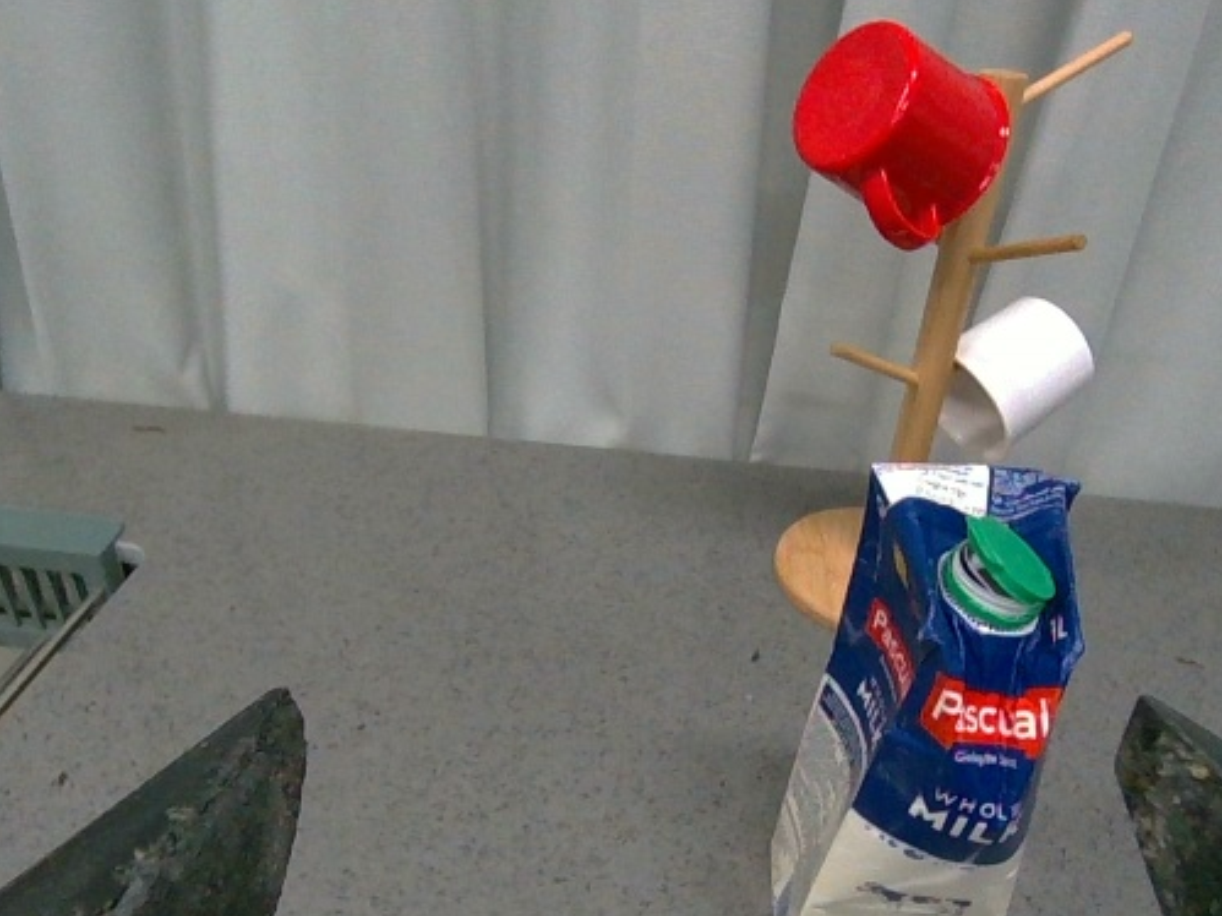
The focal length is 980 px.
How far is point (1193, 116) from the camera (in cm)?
57.1
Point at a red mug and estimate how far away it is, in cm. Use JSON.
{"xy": [897, 131], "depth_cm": 39.6}
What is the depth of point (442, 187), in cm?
63.4
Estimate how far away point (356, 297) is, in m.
0.68
